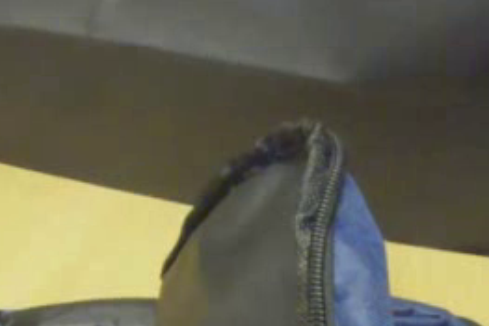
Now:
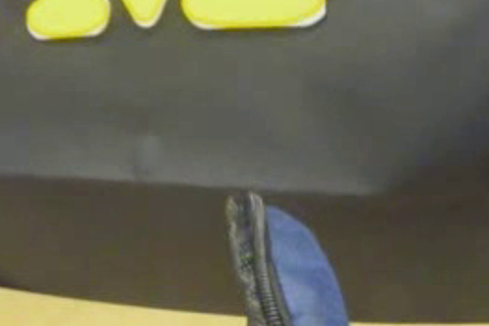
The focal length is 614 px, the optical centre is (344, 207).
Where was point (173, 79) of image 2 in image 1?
out of view
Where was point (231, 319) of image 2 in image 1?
[166, 205]
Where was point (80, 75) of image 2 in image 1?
out of view
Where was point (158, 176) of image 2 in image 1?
[109, 40]
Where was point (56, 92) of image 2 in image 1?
out of view
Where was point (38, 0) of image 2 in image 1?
out of view
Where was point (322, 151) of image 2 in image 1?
[289, 34]
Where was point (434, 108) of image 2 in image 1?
[420, 5]
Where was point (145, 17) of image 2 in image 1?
out of view
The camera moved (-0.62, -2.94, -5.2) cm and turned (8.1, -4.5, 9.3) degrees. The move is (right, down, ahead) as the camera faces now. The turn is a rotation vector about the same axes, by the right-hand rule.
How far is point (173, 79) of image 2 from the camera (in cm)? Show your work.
Match in image 1: out of view, so can't triangulate
Depth by eye ≈ 59.3 cm
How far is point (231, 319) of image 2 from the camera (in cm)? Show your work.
Match in image 1: (166, 205)
Lens distortion: too large to triangulate
Depth by eye ≈ 67.5 cm
